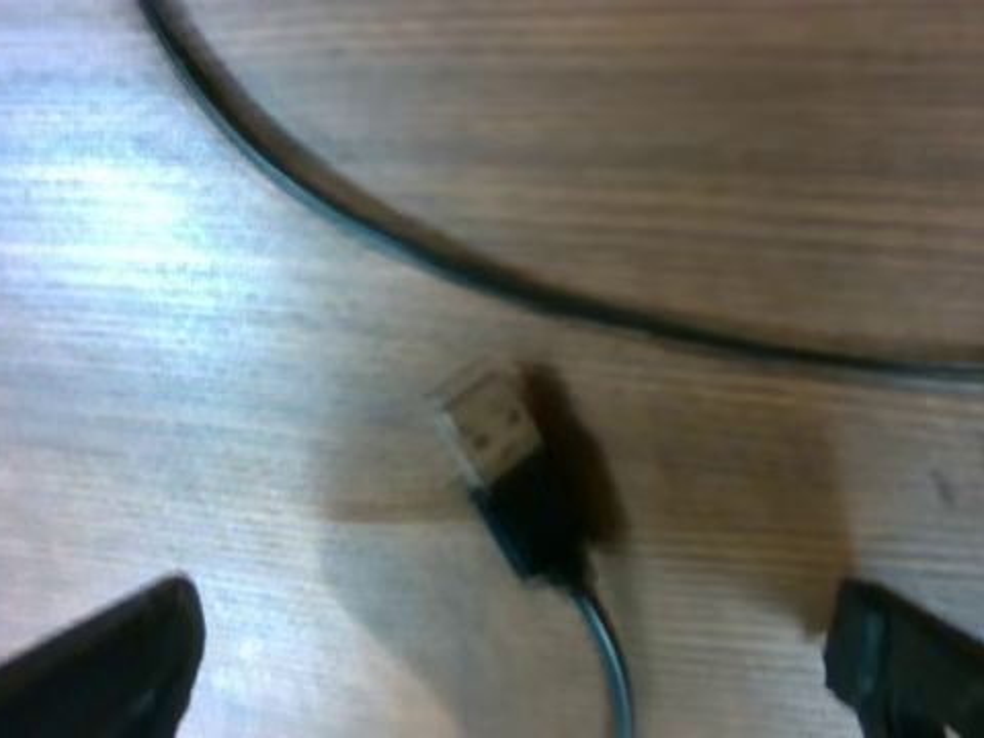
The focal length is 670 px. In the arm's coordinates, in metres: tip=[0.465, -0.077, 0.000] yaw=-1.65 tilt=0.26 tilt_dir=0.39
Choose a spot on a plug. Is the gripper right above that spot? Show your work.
Plug: pixel (484, 419)
Where the gripper would land: (531, 585)
Error right in the image ≈ -0.007 m
Error up in the image ≈ 0.027 m
Image right, in the arm's axes = (cos(yaw), sin(yaw)) = (cos(-1.65), sin(-1.65)) = (-0.079, -0.997)
Image up, in the arm's axes = (-sin(yaw), cos(yaw)) = (0.997, -0.079)
Move = error right * image right + error up * image up = -0.007 * (-0.079, -0.997) + 0.027 * (0.997, -0.079) = (0.027, 0.005) m
New position = tip + move = (0.465, -0.077) + (0.027, 0.005) = (0.492, -0.072) m
Length of the move = sqrt(0.027^2 + 0.005^2) = 0.027 m
Lined up (within 0.02 m)? 0.027 >= 0.02, so no
